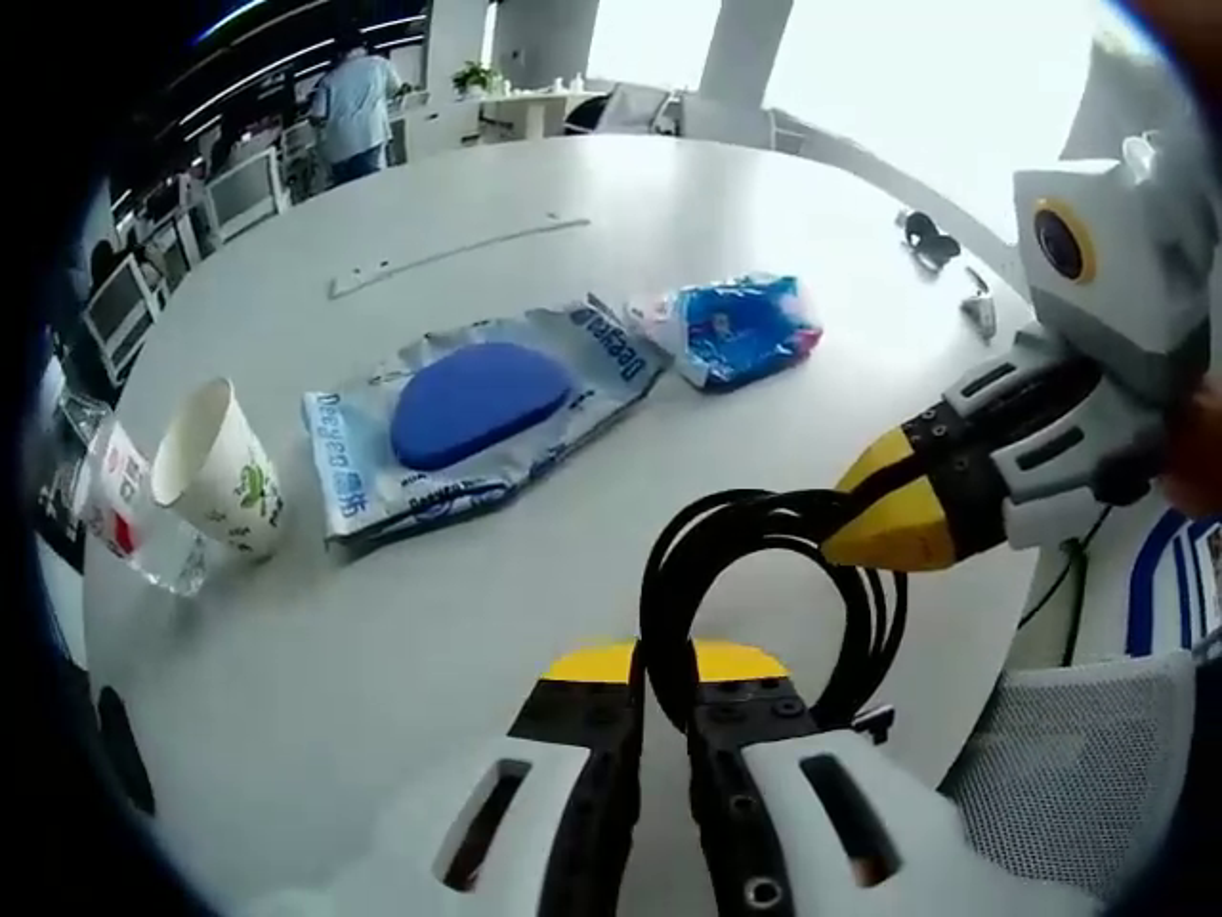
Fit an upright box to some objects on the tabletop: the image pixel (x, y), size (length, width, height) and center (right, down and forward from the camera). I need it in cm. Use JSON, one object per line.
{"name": "wet wipes package", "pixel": [371, 499], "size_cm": [20.7, 13.0, 2.5], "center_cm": [-7.9, -3.7, 22.3]}

